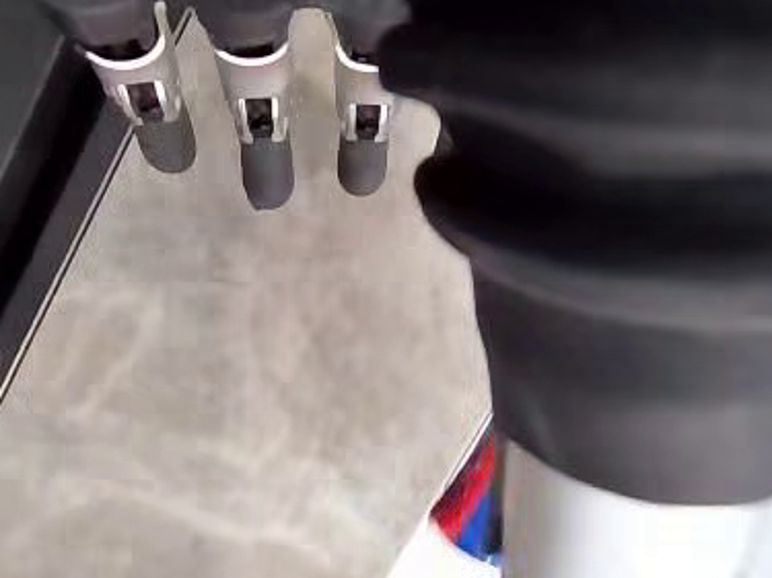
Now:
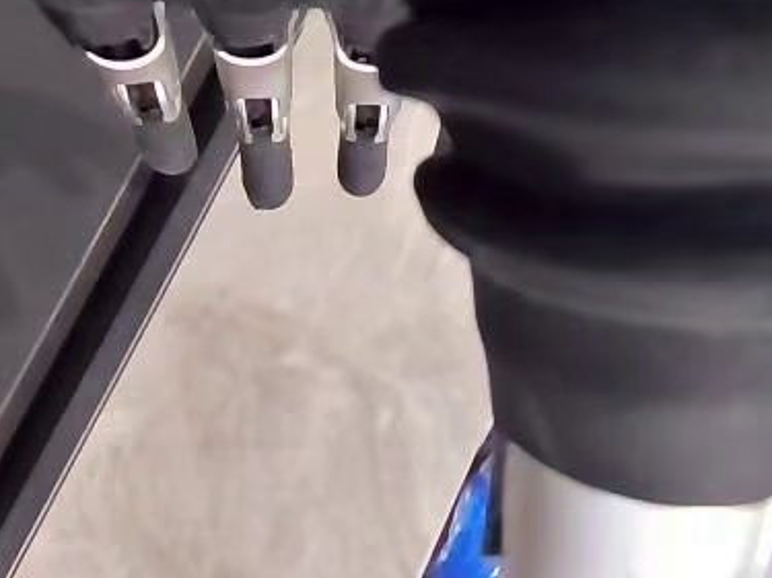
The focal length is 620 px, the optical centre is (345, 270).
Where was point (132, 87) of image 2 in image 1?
on the gripper
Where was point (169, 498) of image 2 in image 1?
hidden
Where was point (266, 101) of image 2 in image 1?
on the gripper
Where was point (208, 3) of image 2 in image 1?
on the gripper
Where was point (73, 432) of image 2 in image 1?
hidden
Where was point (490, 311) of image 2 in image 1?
on the gripper
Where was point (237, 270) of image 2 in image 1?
out of view
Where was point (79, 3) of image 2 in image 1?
on the gripper
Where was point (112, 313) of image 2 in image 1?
out of view
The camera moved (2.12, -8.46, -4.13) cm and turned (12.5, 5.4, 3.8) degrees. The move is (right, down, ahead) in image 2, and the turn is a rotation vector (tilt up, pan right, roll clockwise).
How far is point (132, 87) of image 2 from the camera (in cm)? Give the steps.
Same point in image 1: it moves with the camera, so can't triangulate
Estimated depth ~ 13.6 cm
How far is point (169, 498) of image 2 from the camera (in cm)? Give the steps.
Same point in image 1: hidden, so can't triangulate
Estimated depth ~ 22.9 cm
